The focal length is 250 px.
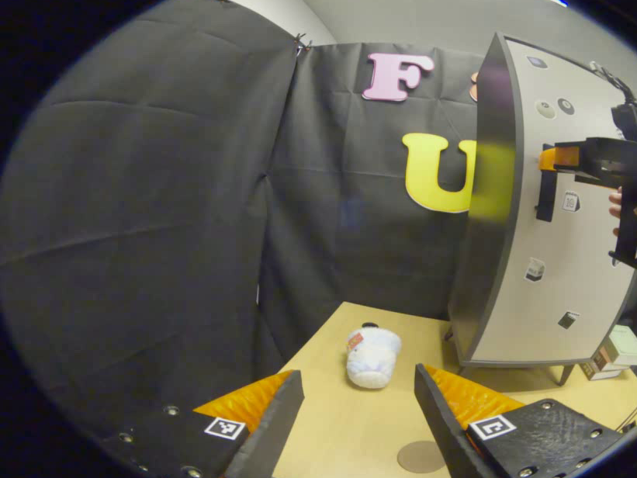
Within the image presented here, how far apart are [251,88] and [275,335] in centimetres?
128.7

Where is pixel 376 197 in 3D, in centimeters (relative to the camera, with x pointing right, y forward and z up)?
(21.5, 90.0, 17.9)

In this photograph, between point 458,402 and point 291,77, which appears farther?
point 291,77

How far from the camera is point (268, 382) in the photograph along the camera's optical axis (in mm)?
125

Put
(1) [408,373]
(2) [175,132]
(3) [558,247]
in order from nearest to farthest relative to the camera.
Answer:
(3) [558,247] → (1) [408,373] → (2) [175,132]

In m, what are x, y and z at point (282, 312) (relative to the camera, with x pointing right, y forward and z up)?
(-0.180, 1.115, -0.387)

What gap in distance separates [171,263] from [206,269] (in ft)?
0.476

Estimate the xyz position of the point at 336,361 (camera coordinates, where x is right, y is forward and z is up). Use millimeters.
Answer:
(39, 619, -389)

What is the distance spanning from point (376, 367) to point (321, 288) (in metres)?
0.573

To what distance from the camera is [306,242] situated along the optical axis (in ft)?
3.367

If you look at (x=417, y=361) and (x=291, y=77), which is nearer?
(x=417, y=361)

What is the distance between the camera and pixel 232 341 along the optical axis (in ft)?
3.076

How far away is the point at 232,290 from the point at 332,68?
1.197 meters

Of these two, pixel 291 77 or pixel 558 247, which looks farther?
pixel 291 77

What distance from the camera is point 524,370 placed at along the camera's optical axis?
0.459 metres

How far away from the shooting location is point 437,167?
799 millimetres

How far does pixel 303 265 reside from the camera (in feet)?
3.379

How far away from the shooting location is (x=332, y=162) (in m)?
0.945

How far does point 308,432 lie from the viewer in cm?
35.7

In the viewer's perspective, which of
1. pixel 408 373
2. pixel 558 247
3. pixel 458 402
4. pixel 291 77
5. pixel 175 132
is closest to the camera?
pixel 458 402

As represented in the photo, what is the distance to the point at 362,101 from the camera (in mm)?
888

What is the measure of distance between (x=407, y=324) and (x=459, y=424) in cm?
85.4

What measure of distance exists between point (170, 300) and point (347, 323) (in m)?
0.643
